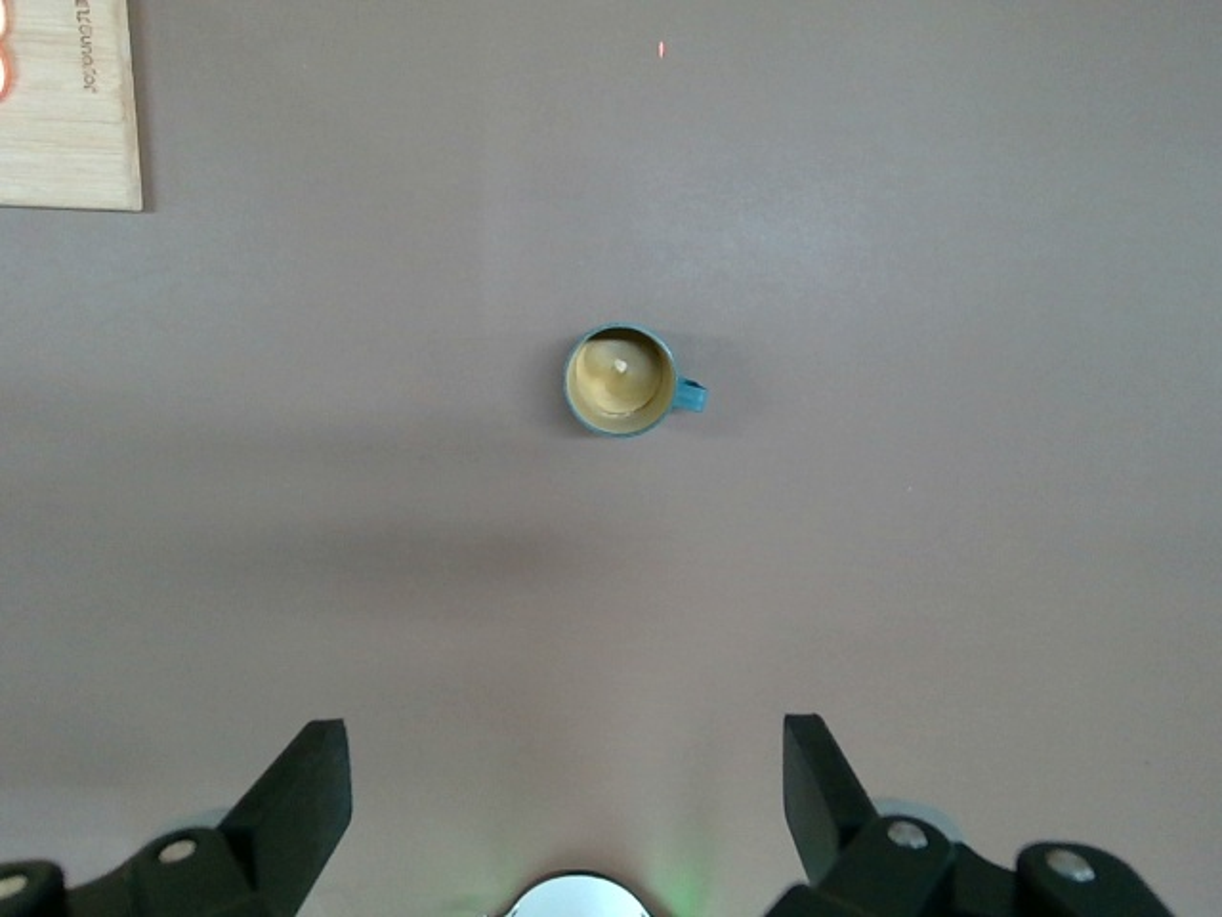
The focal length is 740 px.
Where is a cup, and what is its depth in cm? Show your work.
Pixel: (625, 383)
Edge pixels: (609, 325), (648, 429)
Size in pixels = sqrt((648 - 609)**2 + (429 - 325)**2) = 111 px
Physical size ~ 9.1 cm
Distance = focal length * physical size / size in pixels = 740 * 9.1 / 111 = 60.7 cm
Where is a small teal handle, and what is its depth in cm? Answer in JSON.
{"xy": [690, 392], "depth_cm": 61.5}
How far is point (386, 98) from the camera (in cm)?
58.6
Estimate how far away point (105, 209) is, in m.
0.600
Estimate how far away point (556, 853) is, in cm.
71.5
